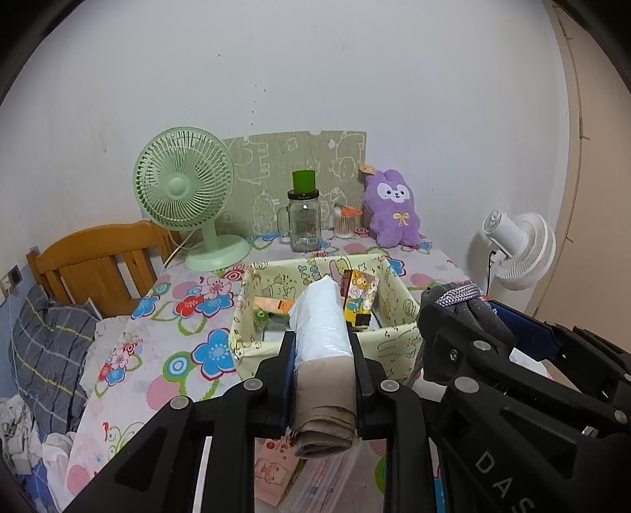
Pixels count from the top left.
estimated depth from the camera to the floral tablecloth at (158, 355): 30 centimetres
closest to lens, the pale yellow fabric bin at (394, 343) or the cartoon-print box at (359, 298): the pale yellow fabric bin
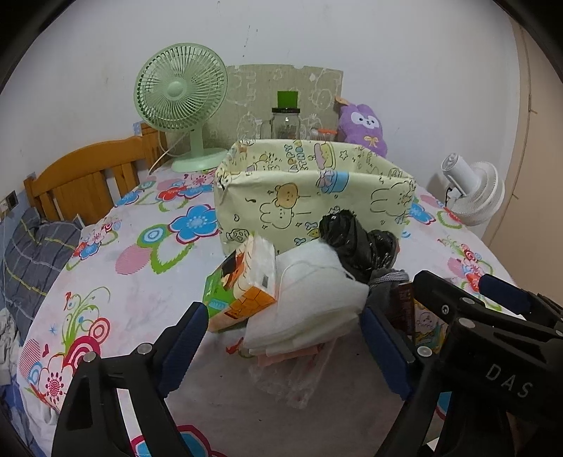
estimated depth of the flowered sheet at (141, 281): 20 centimetres
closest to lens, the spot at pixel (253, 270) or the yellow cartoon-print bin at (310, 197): the spot at pixel (253, 270)
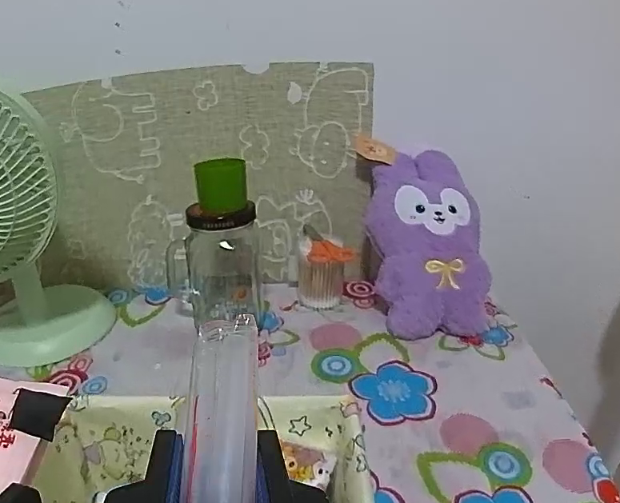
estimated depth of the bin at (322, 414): 28 centimetres
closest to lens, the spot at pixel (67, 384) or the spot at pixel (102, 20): the spot at pixel (67, 384)
